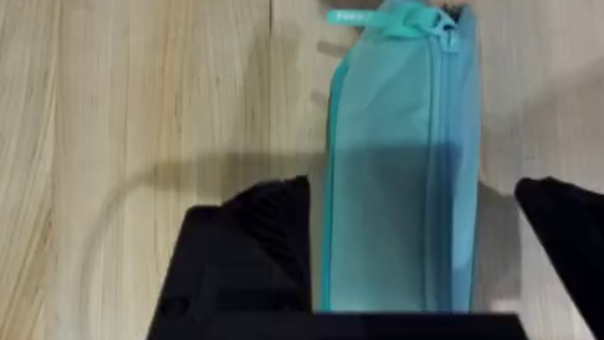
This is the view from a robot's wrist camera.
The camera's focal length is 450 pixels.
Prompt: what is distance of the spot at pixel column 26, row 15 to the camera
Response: Somewhere near 297 millimeters.

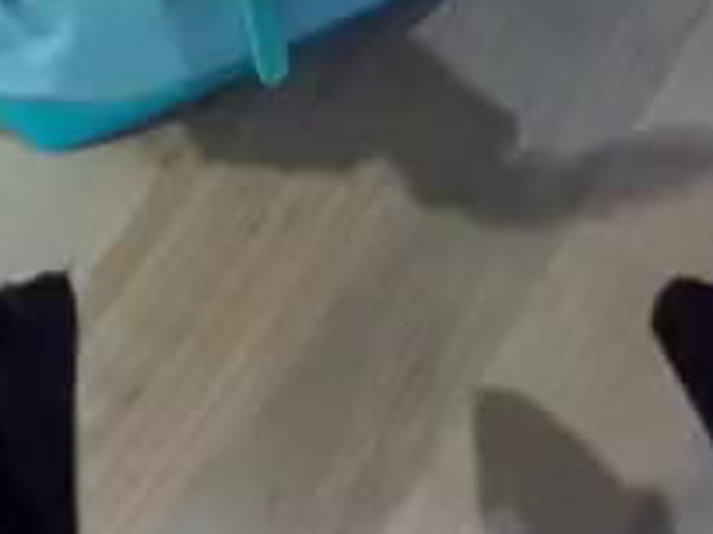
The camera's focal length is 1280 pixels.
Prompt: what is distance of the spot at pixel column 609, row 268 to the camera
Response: Somewhere near 335 millimeters.

